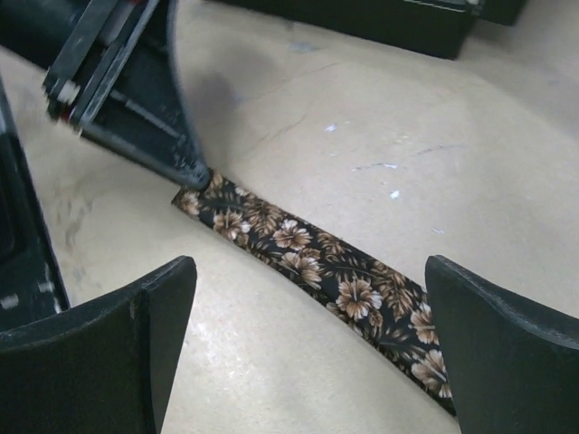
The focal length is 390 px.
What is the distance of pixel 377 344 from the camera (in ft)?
0.70

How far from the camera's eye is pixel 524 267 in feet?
0.71

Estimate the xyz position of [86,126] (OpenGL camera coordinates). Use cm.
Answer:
(-10.4, 4.7, -20.9)

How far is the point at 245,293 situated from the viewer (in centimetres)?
25.5

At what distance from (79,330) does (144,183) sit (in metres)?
0.24

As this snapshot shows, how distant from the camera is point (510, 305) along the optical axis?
9.0cm

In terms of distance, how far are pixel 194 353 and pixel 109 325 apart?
0.564ft

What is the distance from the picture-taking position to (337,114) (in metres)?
0.29

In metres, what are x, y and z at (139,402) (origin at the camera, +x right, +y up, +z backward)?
(-0.039, -0.048, -0.103)

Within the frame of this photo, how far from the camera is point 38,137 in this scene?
359 mm

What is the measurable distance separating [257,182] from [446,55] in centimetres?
16.7

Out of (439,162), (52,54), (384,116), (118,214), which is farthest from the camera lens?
(118,214)

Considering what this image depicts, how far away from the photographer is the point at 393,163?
0.26 metres

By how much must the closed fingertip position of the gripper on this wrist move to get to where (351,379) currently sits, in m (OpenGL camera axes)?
(0.027, -0.074, -0.070)

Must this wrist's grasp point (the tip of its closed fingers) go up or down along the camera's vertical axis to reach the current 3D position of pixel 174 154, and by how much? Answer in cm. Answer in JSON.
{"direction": "up", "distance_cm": 5.7}

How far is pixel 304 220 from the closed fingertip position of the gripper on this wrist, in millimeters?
116

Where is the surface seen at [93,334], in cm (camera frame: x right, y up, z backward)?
(-4.0, -2.4, -8.3)

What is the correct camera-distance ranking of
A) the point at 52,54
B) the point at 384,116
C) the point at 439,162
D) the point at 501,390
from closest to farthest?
the point at 501,390 → the point at 52,54 → the point at 439,162 → the point at 384,116

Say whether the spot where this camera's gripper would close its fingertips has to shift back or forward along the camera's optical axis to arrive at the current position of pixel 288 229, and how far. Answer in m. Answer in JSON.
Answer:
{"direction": "forward", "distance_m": 0.103}

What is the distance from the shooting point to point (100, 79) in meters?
0.21

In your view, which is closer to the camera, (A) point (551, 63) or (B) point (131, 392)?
(B) point (131, 392)

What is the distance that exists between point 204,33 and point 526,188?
0.30 metres

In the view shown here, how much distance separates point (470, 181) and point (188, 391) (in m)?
0.22

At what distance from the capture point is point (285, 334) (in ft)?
0.78

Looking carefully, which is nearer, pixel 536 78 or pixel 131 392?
pixel 131 392

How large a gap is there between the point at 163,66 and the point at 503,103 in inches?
8.75

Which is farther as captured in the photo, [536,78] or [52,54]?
[536,78]
